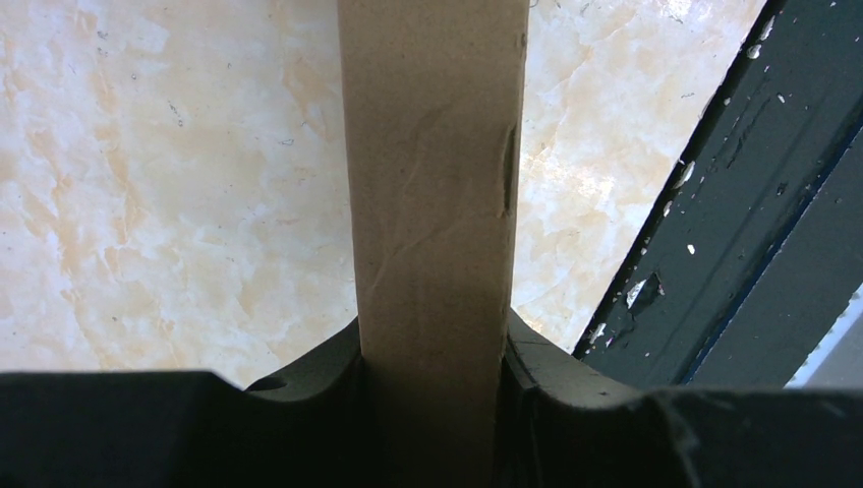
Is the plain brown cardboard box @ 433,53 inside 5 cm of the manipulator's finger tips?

no

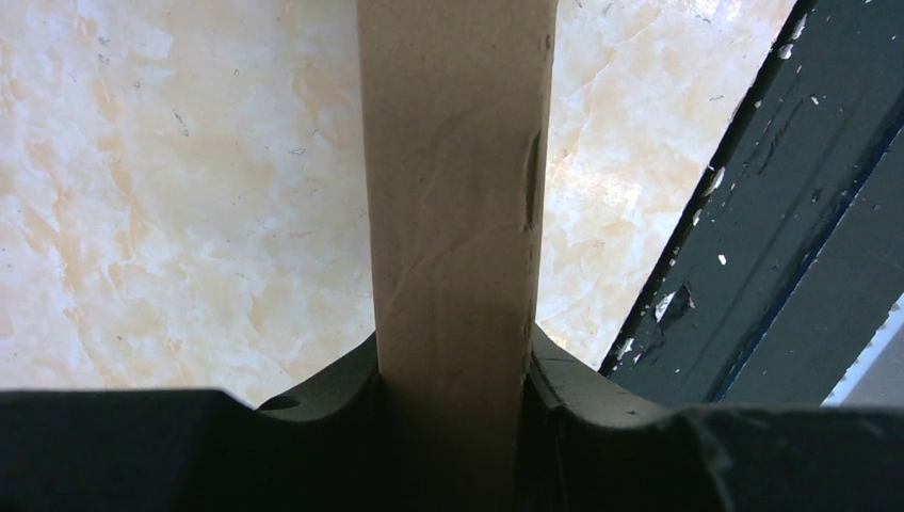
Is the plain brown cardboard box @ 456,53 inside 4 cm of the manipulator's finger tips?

no

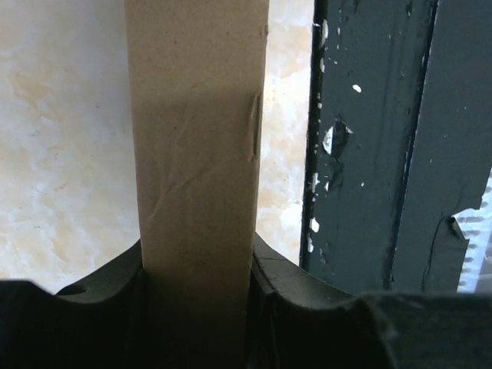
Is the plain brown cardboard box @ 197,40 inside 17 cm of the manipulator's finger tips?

yes

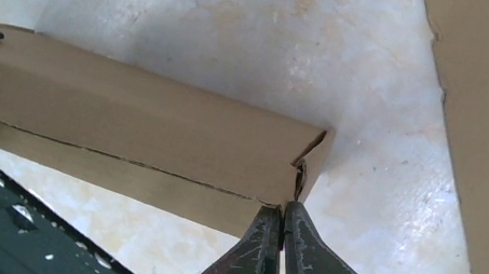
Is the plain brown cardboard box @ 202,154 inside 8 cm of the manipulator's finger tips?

yes

